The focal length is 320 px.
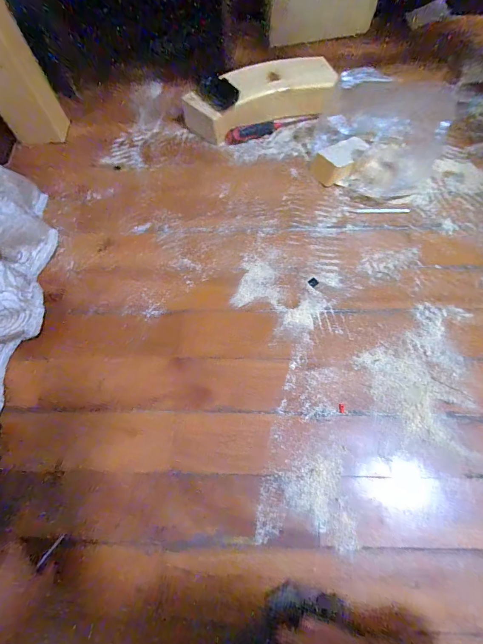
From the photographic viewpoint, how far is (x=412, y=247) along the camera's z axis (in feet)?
2.024

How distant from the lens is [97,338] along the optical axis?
0.574m

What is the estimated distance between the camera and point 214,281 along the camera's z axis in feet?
1.987

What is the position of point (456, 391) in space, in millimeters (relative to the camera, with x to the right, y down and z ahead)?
(350, 113, 514)

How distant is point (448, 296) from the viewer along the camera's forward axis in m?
0.574

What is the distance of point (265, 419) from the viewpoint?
517 millimetres

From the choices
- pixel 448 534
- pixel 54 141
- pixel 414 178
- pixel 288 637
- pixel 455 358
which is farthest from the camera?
pixel 54 141

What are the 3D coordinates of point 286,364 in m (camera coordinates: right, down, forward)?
(0.077, 0.072, 0.541)

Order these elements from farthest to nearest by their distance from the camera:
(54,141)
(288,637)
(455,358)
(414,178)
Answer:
(54,141)
(414,178)
(455,358)
(288,637)

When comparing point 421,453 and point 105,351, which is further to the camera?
point 105,351

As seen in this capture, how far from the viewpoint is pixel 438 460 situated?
0.479m

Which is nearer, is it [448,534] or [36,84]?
[448,534]

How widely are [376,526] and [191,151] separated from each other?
802mm

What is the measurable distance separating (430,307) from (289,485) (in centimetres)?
39.2

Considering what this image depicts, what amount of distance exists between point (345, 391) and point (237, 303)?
0.240 meters

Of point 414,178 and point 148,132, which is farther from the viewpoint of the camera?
point 148,132

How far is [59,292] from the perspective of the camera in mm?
598

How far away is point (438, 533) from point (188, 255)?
60.3cm

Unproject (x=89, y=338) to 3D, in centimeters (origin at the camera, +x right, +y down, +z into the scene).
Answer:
(-27.6, 3.0, 57.3)

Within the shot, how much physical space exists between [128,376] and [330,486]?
37.4 centimetres

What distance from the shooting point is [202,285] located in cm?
60.3

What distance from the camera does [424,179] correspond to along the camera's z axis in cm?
65.3

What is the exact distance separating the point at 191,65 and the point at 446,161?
0.623m
